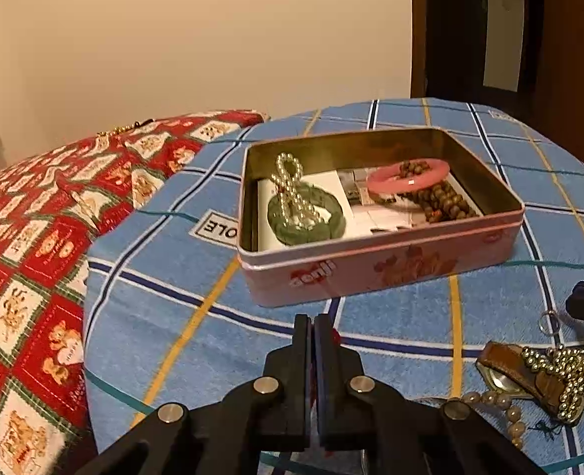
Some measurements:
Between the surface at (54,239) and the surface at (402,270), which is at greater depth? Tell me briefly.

The surface at (54,239) sits farther back.

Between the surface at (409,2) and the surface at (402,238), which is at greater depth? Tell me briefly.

The surface at (409,2) sits farther back.

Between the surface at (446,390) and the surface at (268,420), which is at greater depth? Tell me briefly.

The surface at (446,390) sits farther back.

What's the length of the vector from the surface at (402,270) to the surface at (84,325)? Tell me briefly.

They're about 22.8cm apart.

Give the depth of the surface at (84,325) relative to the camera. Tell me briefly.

That's 18.3cm.

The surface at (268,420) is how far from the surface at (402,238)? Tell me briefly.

It's about 13.0cm.

